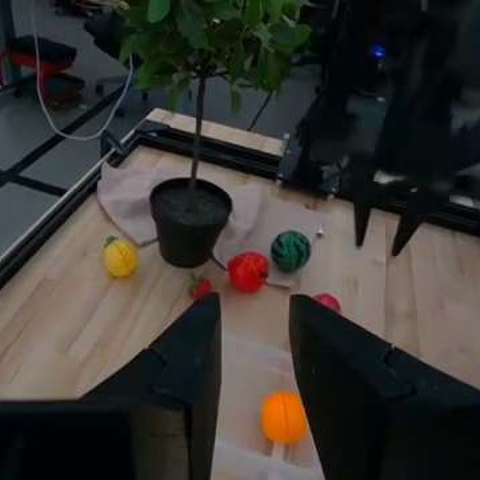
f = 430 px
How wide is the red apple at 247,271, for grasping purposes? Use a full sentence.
Edge to edge, the red apple at 247,271 spans 0.055 metres.
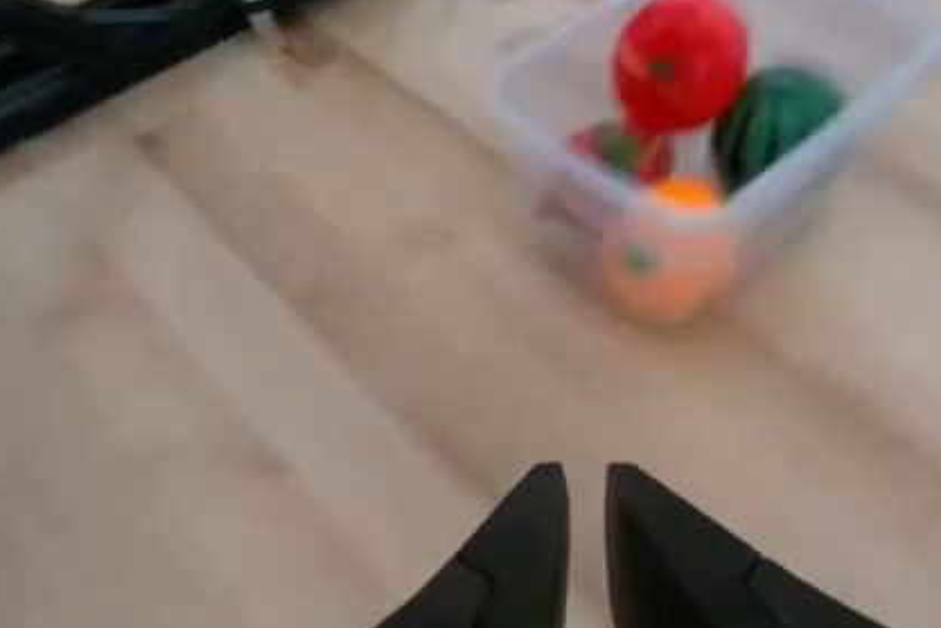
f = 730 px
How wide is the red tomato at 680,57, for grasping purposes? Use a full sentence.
Edge to edge, the red tomato at 680,57 spans 0.060 metres.
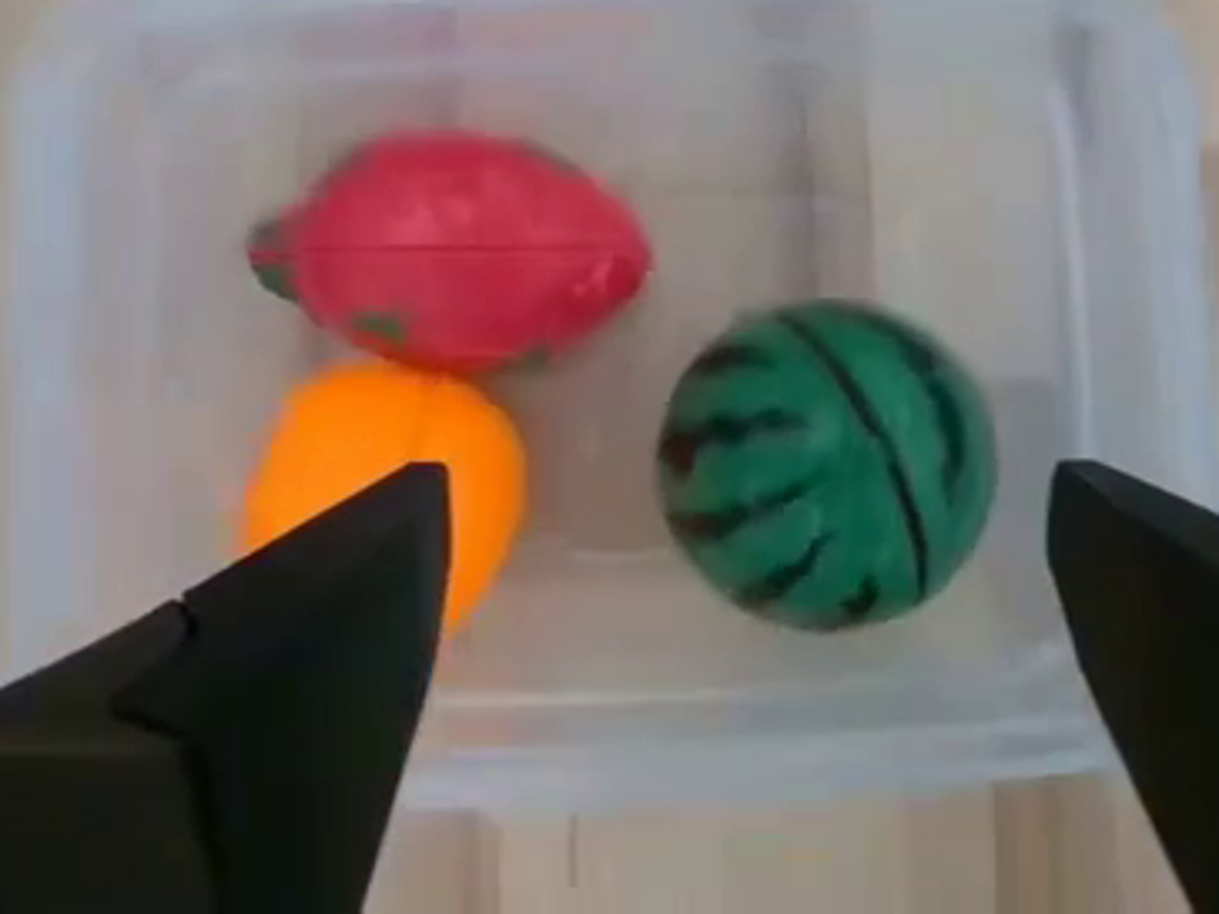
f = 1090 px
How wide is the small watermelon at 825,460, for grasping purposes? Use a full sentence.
Edge to edge, the small watermelon at 825,460 spans 0.060 metres.
